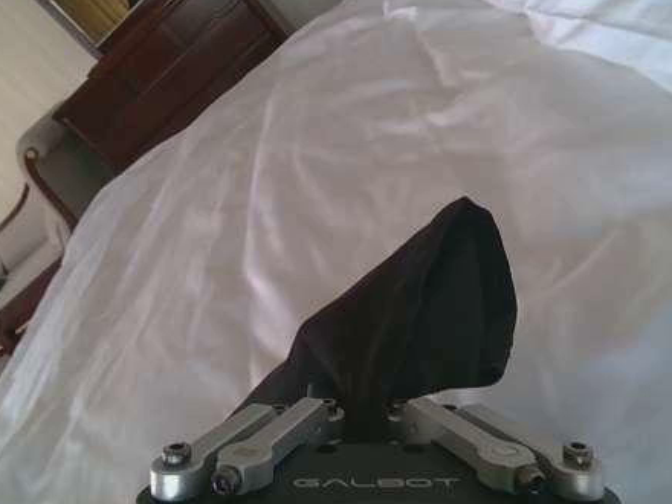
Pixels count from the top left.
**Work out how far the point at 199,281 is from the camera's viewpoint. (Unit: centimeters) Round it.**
about 70 centimeters

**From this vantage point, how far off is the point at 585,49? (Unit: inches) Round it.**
about 19 inches

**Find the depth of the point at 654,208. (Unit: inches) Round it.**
about 13 inches

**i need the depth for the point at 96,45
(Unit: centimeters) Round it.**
about 320 centimeters

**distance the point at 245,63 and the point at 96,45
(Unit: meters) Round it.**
about 0.92 meters

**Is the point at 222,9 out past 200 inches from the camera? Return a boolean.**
false

